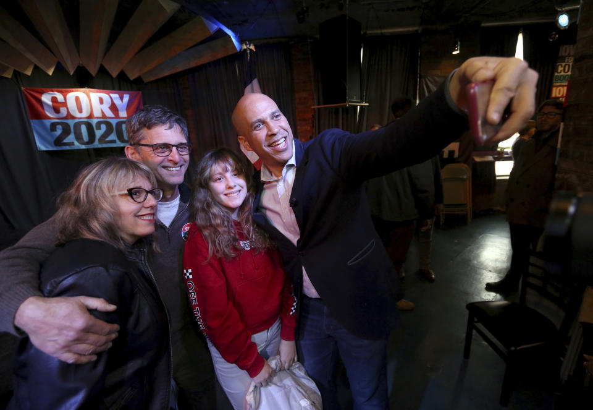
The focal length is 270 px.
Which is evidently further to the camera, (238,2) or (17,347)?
(238,2)

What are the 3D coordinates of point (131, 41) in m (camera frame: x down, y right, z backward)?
(-2.18, -2.20, -3.62)

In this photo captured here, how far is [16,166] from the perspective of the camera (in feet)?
14.3

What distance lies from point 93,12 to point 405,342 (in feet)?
14.6

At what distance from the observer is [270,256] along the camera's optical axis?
1.23 m

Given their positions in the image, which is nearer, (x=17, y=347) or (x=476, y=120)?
(x=476, y=120)

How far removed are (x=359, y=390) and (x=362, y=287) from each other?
520mm

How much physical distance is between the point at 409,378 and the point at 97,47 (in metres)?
4.97

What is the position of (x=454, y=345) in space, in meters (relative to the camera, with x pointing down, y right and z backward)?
(1.05, 1.18, -2.03)

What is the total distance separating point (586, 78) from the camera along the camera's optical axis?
1.57 metres

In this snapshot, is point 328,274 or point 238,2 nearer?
point 328,274

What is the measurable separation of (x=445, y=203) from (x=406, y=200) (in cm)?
270

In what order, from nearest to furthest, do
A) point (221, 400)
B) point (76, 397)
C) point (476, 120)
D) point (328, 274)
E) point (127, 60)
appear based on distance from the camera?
point (476, 120) < point (76, 397) < point (328, 274) < point (221, 400) < point (127, 60)

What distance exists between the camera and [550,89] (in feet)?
15.9

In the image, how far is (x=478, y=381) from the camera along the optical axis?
173 centimetres

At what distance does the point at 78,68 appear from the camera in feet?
14.6

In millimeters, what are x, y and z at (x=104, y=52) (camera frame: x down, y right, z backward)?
(-2189, -2751, -3904)

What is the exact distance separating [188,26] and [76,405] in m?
4.17

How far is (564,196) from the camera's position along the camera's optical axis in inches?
18.5

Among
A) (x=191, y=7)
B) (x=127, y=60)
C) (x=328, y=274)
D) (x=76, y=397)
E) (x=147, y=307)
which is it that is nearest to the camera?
(x=76, y=397)

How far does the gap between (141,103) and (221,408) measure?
16.8 ft

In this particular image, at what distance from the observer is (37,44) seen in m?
3.39

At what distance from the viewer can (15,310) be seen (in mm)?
654
